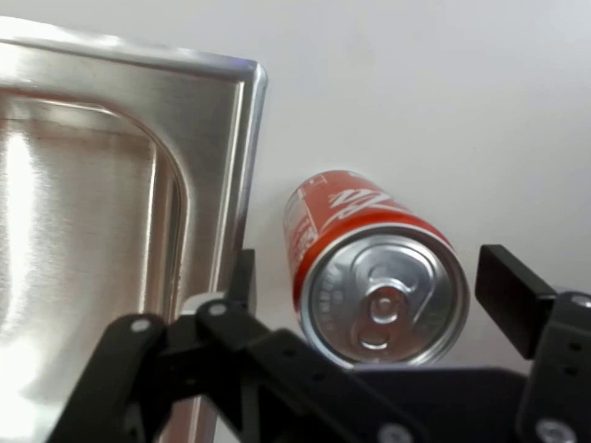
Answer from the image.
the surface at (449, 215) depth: 11.9 in
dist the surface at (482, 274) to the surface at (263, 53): 8.5 in
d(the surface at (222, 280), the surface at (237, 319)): 6.0 in
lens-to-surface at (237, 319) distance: 4.5 in
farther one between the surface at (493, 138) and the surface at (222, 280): The surface at (493, 138)
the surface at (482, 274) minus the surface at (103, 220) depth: -7.1 in
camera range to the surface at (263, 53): 12.1 in
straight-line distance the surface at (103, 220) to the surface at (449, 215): 9.9 in
